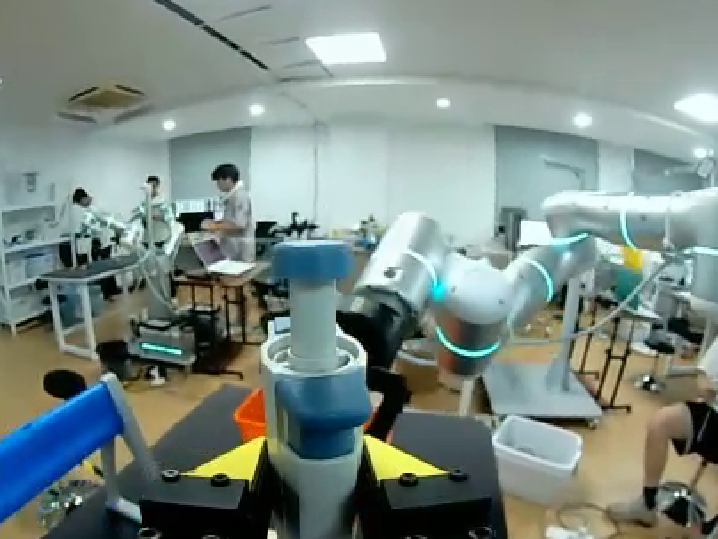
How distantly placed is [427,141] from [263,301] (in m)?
3.191

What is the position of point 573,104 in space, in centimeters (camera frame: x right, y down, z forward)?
(241.3, -184.5, 341.1)

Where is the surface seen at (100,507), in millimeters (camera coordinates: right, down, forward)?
(-420, 395, 423)

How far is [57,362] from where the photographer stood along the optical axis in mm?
2451

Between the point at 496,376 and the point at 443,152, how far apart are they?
3585 millimetres

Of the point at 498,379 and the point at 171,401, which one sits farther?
the point at 498,379

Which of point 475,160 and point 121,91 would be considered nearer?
point 121,91

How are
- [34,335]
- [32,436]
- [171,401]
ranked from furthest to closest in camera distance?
[34,335]
[171,401]
[32,436]

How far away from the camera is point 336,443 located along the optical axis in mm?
78

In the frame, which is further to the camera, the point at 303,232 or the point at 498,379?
the point at 303,232

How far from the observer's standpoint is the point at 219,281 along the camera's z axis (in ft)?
8.169

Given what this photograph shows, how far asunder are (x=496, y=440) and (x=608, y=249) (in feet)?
14.613

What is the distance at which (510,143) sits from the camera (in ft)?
16.438

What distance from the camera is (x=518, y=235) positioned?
4966 mm

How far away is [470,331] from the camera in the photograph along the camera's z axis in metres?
0.488

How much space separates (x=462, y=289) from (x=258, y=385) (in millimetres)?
2311

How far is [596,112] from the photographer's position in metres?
3.521

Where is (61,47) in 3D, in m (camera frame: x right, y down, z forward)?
(-2.145, -1.779, 1.808)

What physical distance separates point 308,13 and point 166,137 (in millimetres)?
4655

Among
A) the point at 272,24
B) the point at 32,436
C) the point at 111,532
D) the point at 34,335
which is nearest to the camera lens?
the point at 32,436

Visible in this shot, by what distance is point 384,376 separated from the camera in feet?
1.253

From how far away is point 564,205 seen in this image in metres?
0.680

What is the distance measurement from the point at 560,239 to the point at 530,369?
7.610 feet
